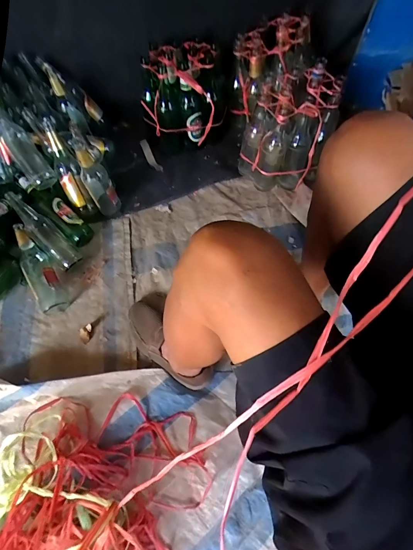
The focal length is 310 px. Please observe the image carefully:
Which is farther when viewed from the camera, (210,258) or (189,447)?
(189,447)

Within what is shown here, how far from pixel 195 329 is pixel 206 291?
0.263ft

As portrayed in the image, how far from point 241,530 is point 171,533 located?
14.0 centimetres

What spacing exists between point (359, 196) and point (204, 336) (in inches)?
10.69

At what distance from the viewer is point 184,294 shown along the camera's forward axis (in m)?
0.348

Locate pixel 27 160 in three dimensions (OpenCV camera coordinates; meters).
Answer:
(-0.532, -0.341, 0.914)

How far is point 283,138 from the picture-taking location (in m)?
0.881

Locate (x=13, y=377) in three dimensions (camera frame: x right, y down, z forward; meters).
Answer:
(-0.488, 0.258, 0.777)

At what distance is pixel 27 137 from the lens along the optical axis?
3.043ft

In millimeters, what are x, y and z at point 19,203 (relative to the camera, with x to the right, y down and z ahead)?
(-547, -210, 899)

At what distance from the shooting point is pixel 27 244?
878mm

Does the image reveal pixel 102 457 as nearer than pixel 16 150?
Yes

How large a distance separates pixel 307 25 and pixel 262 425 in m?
1.187

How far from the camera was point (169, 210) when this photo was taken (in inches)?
39.46

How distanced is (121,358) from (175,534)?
38.1 centimetres

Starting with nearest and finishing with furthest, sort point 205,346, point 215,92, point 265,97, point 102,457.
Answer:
point 205,346 < point 102,457 < point 265,97 < point 215,92

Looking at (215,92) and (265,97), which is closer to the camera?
(265,97)

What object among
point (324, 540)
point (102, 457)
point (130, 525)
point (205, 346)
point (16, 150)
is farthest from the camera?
point (16, 150)

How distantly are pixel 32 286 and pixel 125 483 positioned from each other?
0.538 m

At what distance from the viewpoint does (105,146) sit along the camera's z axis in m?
1.087

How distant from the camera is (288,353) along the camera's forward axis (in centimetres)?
28.2

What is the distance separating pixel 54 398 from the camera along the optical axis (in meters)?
0.733

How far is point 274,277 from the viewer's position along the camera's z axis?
297mm
